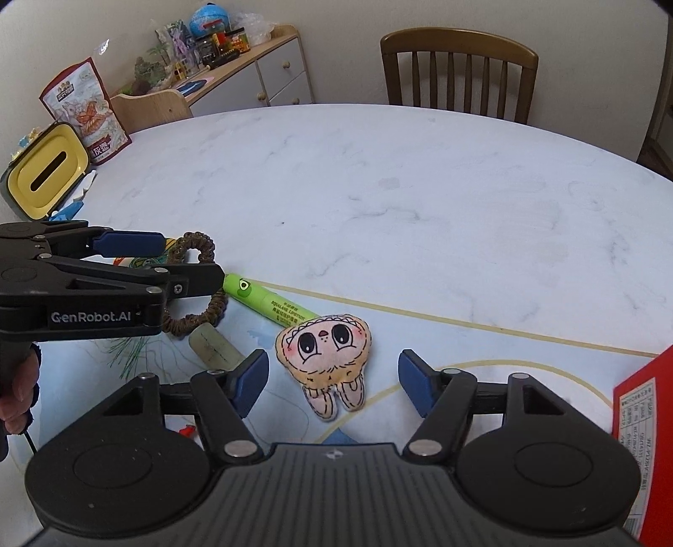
Find the real distance, not the image one, between the spot at pixel x=267, y=115 and the spot at pixel x=157, y=299.
a) 26.8 inches
b) 9.6 inches
c) 5.7 inches
d) 16.0 inches
d)

How far is the spot at pixel x=585, y=259 from where the picture was taken?
a) 3.6 inches
b) 7.7 inches
b)

How far into the scene is the spot at pixel x=368, y=296, counting from the camera?
a) 14.8 inches
b) 8.4 inches
c) 25.9 inches
b)

Distance from the spot at pixel x=266, y=266 to the spot at pixel x=585, y=259?
a) 10.4 inches
b) 43.5 inches
c) 21.2 inches
d) 5.1 inches
a)

How far does the spot at pixel x=157, y=299 lie from the point of view of this shot?
a) 0.4 inches
b) 4.3 inches
c) 2.0 inches
d) 0.9 inches
b)

Is the spot at pixel x=190, y=87 or the spot at pixel x=267, y=115 the nearer one?
a) the spot at pixel x=190, y=87
b) the spot at pixel x=267, y=115
b)

